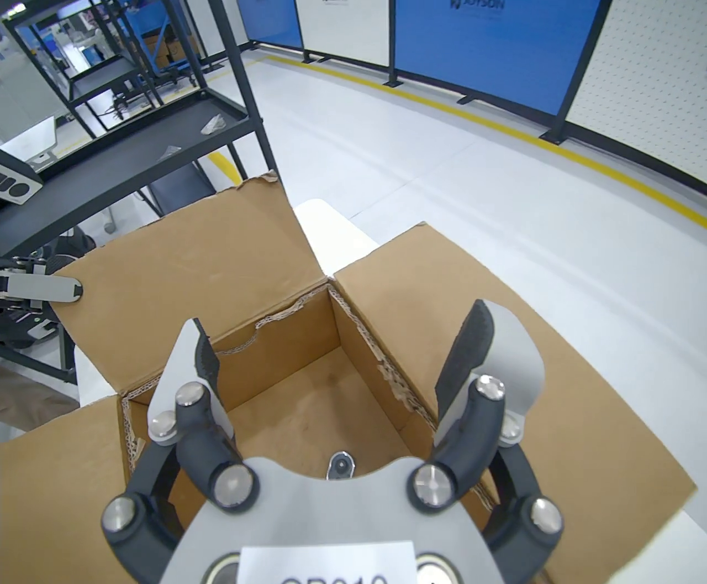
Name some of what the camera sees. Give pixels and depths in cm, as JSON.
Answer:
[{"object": "dark metal rack", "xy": [138, 128], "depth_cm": 67.9}, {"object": "open cardboard box", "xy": [552, 397], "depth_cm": 18.0}]

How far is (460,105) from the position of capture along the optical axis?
179.1 centimetres

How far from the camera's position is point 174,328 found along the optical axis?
0.262 metres

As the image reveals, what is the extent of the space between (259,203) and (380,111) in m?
2.009

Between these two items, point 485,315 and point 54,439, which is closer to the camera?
point 485,315

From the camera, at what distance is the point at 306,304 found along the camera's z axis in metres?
0.294

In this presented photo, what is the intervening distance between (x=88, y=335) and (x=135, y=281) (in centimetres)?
6.6

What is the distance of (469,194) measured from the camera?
130.7 centimetres

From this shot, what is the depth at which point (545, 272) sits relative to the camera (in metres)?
1.034

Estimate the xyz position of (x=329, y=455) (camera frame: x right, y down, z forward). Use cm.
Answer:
(-1.8, 19.8, 33.1)

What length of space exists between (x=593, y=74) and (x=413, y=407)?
6.752ft

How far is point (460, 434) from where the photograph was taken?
0.065m

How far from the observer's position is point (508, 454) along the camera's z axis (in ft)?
0.248

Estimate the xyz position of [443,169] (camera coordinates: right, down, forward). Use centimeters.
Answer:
(55.0, -68.9, 143.1)

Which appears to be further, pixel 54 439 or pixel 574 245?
pixel 574 245

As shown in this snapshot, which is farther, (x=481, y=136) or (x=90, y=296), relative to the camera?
(x=481, y=136)

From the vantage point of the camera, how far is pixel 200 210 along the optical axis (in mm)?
287

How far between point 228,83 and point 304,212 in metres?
2.874
